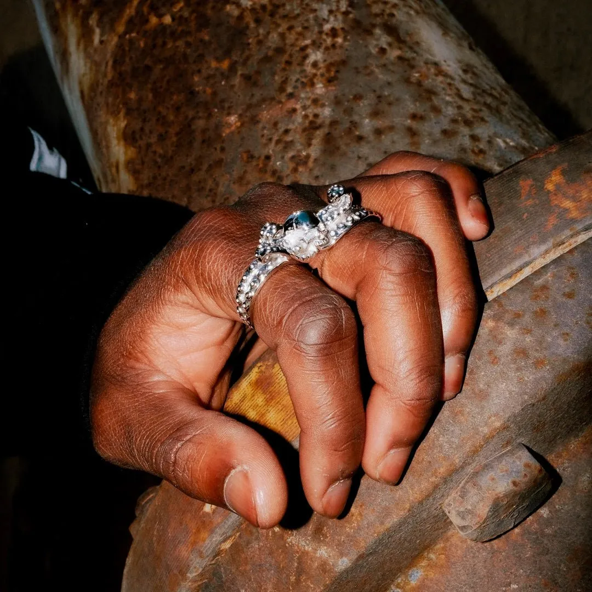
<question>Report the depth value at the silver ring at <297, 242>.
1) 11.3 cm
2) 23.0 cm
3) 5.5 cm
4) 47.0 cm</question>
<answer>2</answer>
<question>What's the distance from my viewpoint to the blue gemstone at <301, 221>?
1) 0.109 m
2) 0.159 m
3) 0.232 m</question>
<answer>3</answer>
